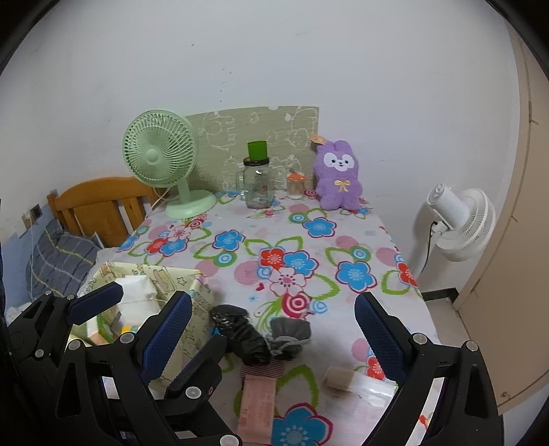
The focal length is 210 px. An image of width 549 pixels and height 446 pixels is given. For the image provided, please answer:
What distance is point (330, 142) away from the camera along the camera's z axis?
594 mm

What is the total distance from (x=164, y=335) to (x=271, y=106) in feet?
2.145

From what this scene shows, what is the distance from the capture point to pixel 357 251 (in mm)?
427

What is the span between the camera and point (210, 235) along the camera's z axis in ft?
1.650

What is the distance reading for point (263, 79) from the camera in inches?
20.10

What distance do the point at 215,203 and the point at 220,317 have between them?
1.477ft

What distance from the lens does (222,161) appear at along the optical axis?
672 millimetres

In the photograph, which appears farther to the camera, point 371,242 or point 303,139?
point 303,139

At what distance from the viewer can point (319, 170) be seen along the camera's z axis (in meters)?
0.579

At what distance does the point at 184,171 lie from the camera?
1.621 feet

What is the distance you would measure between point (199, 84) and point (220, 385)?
29.72 inches

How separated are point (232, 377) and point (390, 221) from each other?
78.2 cm

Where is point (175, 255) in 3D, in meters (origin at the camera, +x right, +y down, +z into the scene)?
(-0.220, 0.045, 0.444)

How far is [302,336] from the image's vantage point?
0.246 meters

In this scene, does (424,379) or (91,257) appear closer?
(424,379)

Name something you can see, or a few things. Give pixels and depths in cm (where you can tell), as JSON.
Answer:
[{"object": "rolled black bag", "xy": [242, 334], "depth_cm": 25.6}, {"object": "grey fabric pouch", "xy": [288, 338], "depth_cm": 23.9}, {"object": "purple plush rabbit", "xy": [338, 176], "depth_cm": 55.1}, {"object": "glass jar", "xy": [257, 185]}, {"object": "pink packet", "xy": [257, 401], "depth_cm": 19.2}, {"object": "floral tabletop", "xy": [343, 240], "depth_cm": 46.0}]

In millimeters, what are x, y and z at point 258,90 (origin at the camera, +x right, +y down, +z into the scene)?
(-44, -439, 532)

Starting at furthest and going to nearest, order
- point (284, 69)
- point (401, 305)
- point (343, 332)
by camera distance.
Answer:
point (284, 69) > point (401, 305) > point (343, 332)
